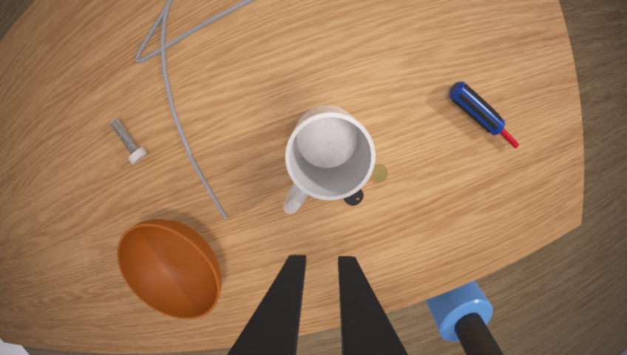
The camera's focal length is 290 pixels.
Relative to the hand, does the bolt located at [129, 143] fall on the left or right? Left
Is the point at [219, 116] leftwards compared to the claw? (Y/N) Y
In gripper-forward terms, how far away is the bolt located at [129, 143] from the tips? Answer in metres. 0.179 m
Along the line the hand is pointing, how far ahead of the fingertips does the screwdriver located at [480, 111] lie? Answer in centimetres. 18.1 cm
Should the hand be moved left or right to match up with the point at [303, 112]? Left
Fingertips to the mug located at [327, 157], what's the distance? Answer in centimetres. 19.7 cm
